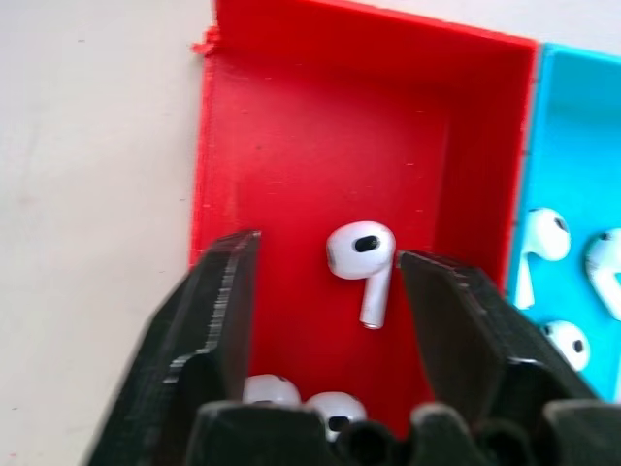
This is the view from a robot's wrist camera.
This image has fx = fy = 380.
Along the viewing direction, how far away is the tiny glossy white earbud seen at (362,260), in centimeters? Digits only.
9.8
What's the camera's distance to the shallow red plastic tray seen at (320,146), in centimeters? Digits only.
10.6
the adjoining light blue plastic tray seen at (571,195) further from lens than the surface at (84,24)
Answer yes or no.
Yes
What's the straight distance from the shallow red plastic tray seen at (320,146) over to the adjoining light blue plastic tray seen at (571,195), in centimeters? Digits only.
8.5
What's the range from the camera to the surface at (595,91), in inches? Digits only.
4.0
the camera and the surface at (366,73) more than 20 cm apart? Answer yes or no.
No
